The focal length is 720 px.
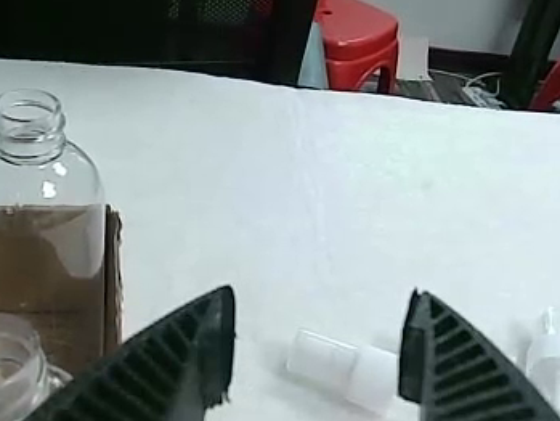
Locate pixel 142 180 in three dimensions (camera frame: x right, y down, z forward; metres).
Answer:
(-0.077, -0.017, 0.406)

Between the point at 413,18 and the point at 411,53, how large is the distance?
104 mm

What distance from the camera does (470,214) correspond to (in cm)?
43.8

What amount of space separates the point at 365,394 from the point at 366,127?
0.239 m

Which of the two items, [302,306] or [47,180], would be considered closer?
[47,180]

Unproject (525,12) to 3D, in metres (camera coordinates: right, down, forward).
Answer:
(0.730, -0.590, 2.150)

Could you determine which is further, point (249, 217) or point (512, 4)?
point (512, 4)

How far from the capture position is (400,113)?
52.8 cm

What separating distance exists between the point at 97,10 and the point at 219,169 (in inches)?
12.07

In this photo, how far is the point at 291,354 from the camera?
31.6 cm

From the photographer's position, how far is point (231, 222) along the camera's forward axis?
0.389 metres

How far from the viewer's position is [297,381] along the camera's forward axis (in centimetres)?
31.0

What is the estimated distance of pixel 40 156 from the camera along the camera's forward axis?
233 millimetres

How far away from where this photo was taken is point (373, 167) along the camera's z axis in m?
0.461

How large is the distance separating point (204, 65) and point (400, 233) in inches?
14.31

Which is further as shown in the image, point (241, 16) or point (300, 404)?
point (241, 16)

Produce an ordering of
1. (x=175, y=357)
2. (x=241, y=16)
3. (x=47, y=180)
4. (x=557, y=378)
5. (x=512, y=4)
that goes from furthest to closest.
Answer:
1. (x=512, y=4)
2. (x=241, y=16)
3. (x=557, y=378)
4. (x=47, y=180)
5. (x=175, y=357)

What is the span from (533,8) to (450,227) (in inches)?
70.15

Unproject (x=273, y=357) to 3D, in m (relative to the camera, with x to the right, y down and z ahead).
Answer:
(-0.003, 0.064, 0.318)

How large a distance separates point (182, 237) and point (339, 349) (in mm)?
105

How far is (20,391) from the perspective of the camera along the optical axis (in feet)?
0.626

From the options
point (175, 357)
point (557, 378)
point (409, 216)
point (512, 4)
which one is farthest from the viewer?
point (512, 4)

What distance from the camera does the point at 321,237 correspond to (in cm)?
39.3
